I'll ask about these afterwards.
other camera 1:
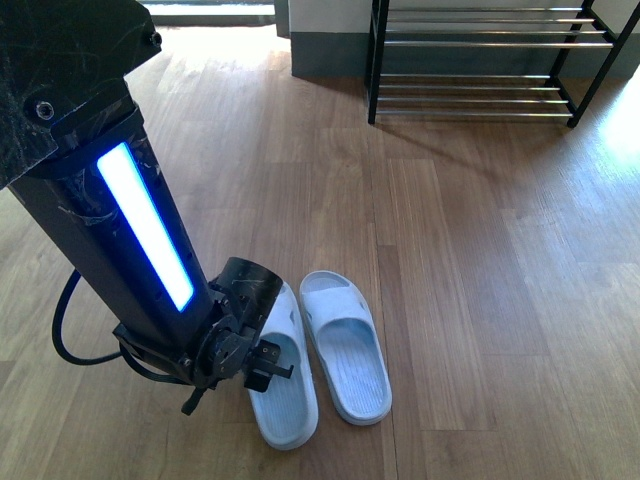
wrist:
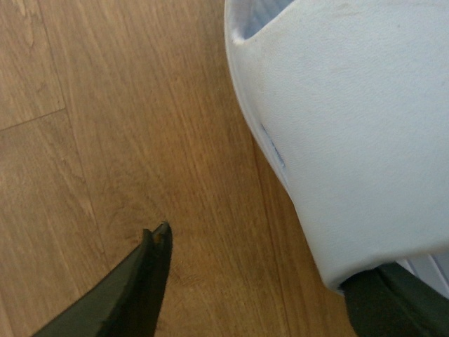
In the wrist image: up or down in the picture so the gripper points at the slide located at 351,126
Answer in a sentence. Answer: Head up to aim at the slide located at 351,126.
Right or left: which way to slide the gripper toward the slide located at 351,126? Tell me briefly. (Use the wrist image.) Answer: Confirmed: right.
